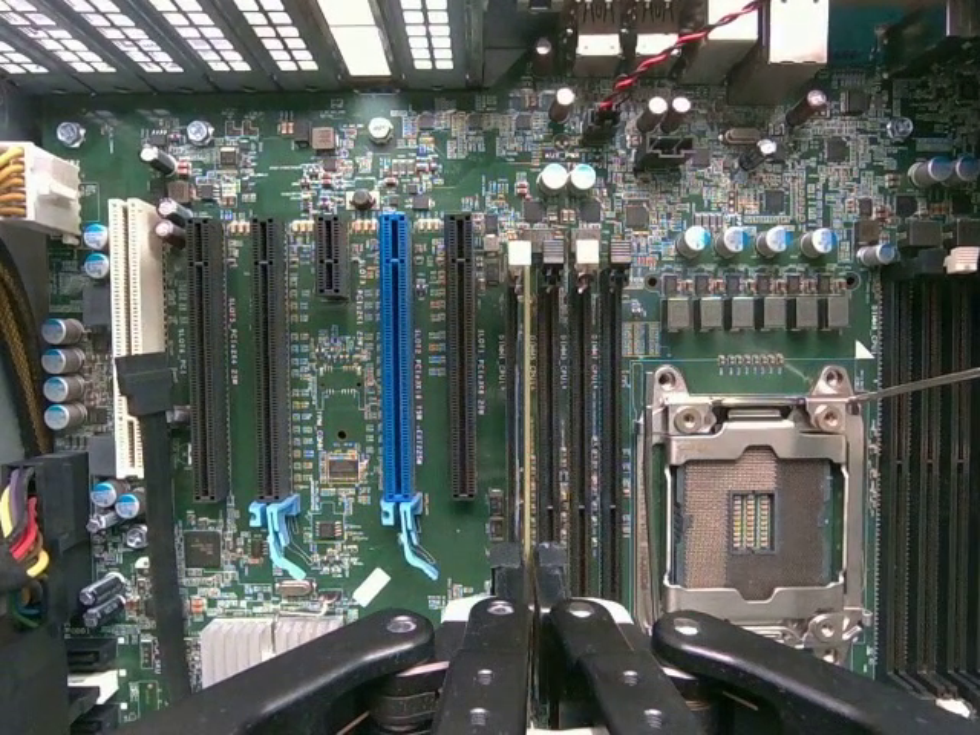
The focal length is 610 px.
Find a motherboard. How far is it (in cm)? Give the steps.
Position in the image: (457, 328)
Edges: (64, 411), (879, 372)
Size in pixels = √((879 - 64)² + (411 - 372)²) = 816 px
Real size ≈ 26.9 cm
Depth = focal length · real size / size in pixels = 610 · 26.9 / 816 = 20.1 cm
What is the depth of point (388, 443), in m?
0.19
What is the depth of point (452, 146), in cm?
19.8
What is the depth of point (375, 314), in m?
0.20
